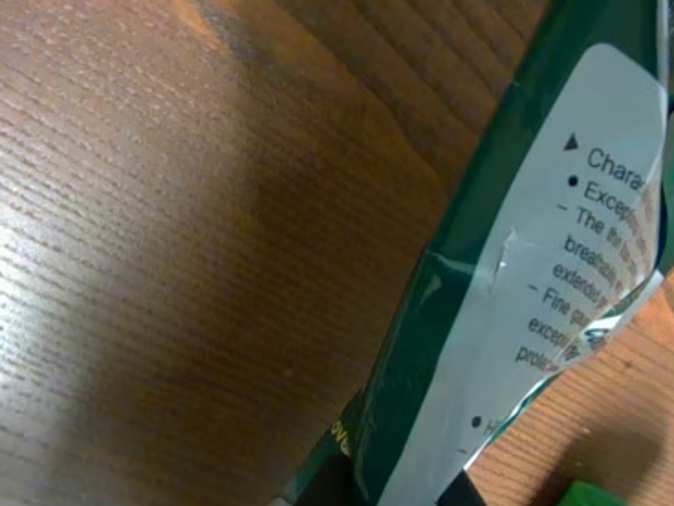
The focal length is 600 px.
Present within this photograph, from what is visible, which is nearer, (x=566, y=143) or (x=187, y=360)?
(x=566, y=143)

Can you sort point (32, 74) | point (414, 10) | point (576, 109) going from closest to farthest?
point (576, 109) → point (32, 74) → point (414, 10)

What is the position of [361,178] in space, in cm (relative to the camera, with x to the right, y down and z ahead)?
(0.9, -2.5, 20.1)

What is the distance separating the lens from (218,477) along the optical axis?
0.22 meters

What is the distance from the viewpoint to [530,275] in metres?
0.07

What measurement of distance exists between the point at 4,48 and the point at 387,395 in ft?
0.48

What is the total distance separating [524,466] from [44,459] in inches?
7.51

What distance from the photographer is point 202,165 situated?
0.613ft

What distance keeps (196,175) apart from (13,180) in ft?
0.16

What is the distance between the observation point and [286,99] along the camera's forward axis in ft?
0.62

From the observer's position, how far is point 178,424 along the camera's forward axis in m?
0.21

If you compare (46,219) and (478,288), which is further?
(46,219)

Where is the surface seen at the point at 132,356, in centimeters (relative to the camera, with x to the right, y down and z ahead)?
(-6.6, 3.4, 19.7)

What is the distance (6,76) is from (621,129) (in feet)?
0.52

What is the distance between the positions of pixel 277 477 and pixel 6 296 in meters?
0.11

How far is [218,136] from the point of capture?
18.6 cm

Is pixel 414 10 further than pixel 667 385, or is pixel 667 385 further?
pixel 667 385

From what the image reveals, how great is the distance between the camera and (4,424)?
19.1cm

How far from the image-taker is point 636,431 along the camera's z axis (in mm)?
271

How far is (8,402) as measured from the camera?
19.0 cm

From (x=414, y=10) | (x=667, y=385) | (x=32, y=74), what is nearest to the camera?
(x=32, y=74)

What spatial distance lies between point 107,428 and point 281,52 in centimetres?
13.4

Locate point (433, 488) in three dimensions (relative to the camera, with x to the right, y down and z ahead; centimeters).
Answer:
(1.2, 3.0, 7.5)
